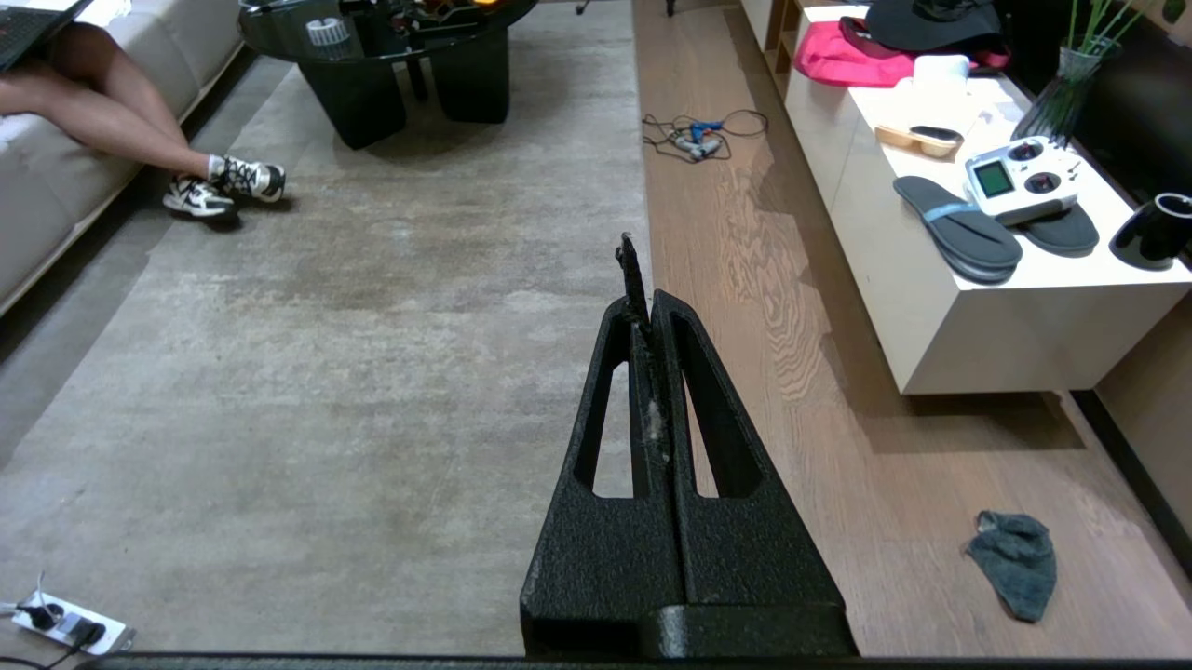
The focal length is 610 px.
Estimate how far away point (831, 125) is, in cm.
149.2
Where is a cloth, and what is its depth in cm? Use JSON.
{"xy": [1011, 550], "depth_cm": 105.8}
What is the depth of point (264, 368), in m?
1.430
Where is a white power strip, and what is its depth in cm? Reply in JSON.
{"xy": [117, 636], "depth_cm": 101.7}
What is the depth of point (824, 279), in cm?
156.6
